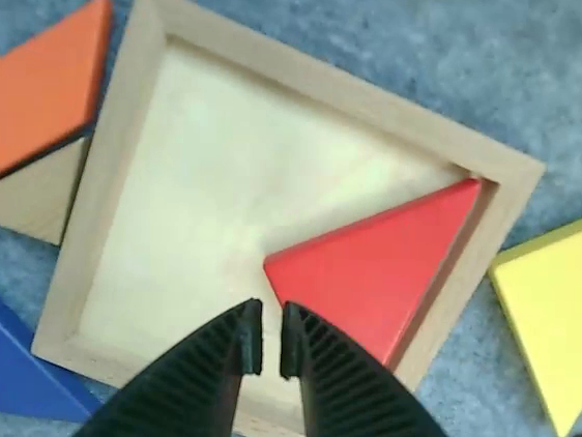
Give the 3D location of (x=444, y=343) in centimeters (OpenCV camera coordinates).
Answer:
(5.1, 4.2, 15.5)

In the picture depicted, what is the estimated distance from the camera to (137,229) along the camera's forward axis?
14.6cm

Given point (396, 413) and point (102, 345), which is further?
point (102, 345)

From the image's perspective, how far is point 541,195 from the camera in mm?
141

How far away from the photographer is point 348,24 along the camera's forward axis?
13.1 cm

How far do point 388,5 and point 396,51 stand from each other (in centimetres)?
1.2

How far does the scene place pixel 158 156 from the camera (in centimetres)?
14.0

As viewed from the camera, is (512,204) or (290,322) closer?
(290,322)

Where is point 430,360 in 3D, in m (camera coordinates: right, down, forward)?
(0.044, 0.045, 0.147)

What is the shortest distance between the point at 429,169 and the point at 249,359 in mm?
75

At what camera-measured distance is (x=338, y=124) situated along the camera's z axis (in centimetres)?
13.5

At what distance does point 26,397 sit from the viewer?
155mm

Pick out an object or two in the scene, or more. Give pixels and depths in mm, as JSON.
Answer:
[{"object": "red triangle", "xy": [386, 271], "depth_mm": 139}, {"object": "tray", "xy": [108, 183], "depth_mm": 138}]

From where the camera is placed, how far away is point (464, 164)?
131 millimetres

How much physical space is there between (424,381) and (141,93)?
0.128 meters

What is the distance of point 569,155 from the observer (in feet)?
0.450

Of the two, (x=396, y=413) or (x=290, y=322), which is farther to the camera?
(x=290, y=322)

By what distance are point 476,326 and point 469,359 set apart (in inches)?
0.49
